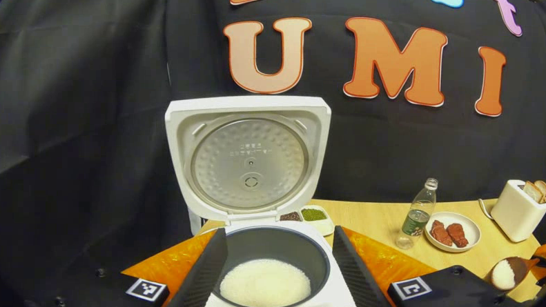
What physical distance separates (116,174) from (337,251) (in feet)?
2.579

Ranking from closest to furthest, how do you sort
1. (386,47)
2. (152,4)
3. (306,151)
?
(306,151)
(386,47)
(152,4)

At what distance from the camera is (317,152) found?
336mm

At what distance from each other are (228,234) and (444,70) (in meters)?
0.766

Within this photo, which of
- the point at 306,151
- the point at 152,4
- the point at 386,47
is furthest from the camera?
the point at 152,4

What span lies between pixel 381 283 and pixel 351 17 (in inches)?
28.89

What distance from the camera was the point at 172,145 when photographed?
0.957 ft

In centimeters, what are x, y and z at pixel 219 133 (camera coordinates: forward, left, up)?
(30.3, 7.6, 3.2)

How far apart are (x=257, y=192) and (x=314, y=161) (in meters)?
0.116

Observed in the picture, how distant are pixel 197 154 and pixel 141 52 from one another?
697mm

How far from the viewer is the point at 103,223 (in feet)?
1.848

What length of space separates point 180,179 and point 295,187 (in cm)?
19.6

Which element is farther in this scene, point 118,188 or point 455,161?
point 118,188

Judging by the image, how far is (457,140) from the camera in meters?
0.542

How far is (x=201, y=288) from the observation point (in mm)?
90

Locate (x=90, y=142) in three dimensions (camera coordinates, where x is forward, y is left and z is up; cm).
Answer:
(51.6, 57.0, 3.2)

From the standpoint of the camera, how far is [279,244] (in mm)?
397

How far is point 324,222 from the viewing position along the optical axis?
0.598 metres

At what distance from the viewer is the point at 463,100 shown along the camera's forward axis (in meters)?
0.490

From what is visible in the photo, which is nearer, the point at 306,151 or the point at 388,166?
the point at 306,151

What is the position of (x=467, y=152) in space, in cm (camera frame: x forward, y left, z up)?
(53.6, -66.4, -0.4)

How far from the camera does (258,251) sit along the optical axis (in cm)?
40.7

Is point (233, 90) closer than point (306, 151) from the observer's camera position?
No
